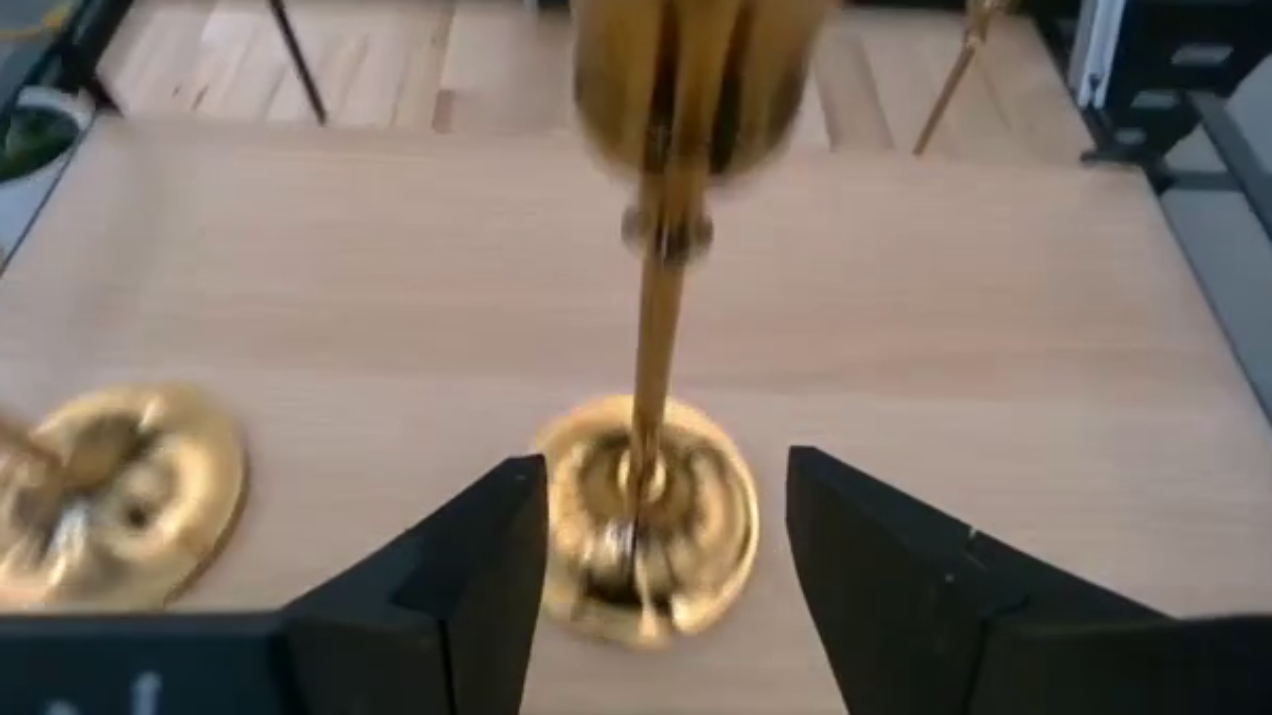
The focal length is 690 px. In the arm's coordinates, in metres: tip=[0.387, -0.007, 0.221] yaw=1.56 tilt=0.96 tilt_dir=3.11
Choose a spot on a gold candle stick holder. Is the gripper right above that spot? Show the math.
Gold candle stick holder: pixel (641, 506)
Going straight down, the gripper lands at: (645, 605)
Offset right in the image ≈ -0.001 m
Offset up in the image ≈ 0.020 m
Image right, in the arm's axes = (cos(yaw), sin(yaw)) = (cos(1.56), sin(1.56)) = (0.011, 1.000)
Image up, in the arm's axes = (-sin(yaw), cos(yaw)) = (-1.000, 0.011)
Move = offset right × image right + offset up × image up = -0.001 × (0.011, 1.000) + 0.020 × (-1.000, 0.011) = (-0.020, -0.001) m
Goal = tip + move = (0.387, -0.007) + (-0.020, -0.001) = (0.367, -0.008) m
Length of the move = √((-0.020)² + (-0.001)²) = 0.02002 m
Lined up (within 0.02 m)? 0.02002 ≥ 0.02, so no
